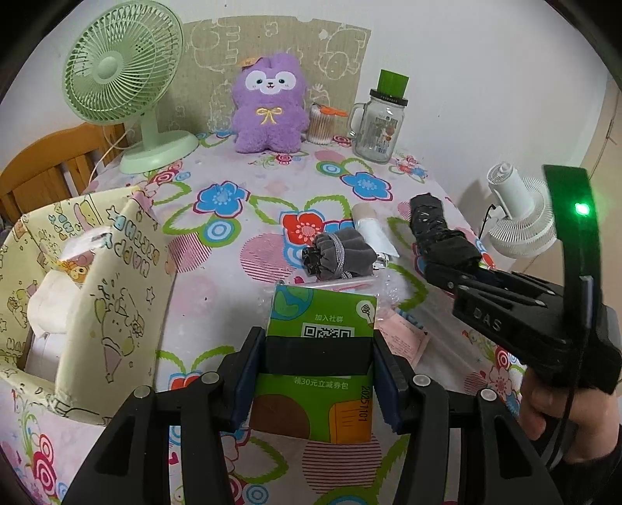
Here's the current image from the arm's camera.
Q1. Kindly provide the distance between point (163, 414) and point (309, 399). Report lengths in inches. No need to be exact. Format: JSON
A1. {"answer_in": 2}

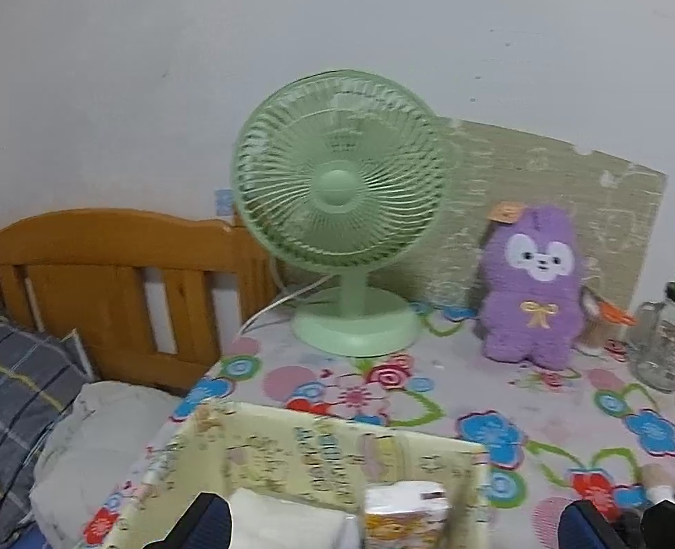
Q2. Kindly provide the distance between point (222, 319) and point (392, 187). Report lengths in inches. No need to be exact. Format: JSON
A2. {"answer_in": 19}

